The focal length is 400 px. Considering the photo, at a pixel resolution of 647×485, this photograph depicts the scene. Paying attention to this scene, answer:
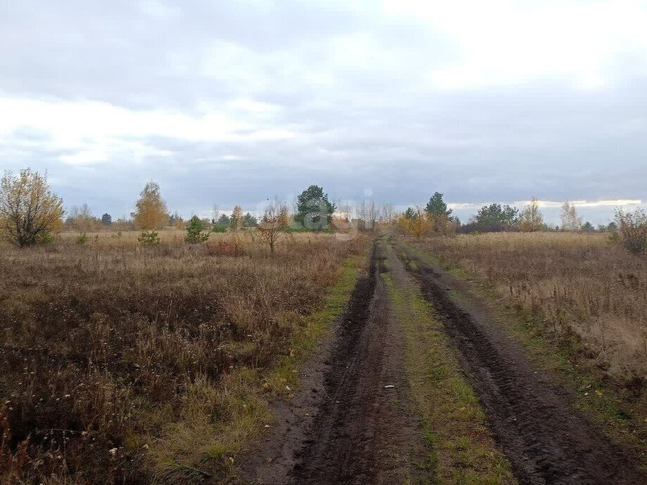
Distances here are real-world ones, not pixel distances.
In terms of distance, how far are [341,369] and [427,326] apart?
3521 millimetres

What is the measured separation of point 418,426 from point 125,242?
104 ft

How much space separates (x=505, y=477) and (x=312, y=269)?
38.4 ft

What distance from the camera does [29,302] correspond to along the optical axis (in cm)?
993

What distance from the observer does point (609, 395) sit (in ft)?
19.7

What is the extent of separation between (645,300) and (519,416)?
7119 mm

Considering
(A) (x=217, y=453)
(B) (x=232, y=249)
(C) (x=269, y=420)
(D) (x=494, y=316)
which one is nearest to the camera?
(A) (x=217, y=453)

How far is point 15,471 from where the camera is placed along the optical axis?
3468 millimetres

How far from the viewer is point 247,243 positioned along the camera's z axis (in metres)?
28.1

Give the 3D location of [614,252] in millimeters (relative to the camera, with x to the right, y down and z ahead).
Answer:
(16495, 587, 23111)

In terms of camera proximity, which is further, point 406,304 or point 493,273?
point 493,273

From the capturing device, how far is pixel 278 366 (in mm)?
7211

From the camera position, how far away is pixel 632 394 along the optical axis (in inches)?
231

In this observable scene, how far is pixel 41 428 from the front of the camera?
14.7ft

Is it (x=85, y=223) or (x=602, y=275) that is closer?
(x=602, y=275)

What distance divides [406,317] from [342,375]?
4.29 m

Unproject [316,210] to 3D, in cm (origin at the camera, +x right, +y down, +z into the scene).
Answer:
(-103, -457, 5740)

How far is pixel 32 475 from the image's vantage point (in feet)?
11.9

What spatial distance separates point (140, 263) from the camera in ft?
56.7

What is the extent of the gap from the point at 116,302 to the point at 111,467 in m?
7.13

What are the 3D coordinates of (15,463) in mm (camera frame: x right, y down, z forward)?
(-2826, 2028, 3623)

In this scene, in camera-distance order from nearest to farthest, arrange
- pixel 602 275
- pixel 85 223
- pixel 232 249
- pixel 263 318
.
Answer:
pixel 263 318 → pixel 602 275 → pixel 232 249 → pixel 85 223

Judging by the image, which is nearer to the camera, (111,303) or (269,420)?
(269,420)
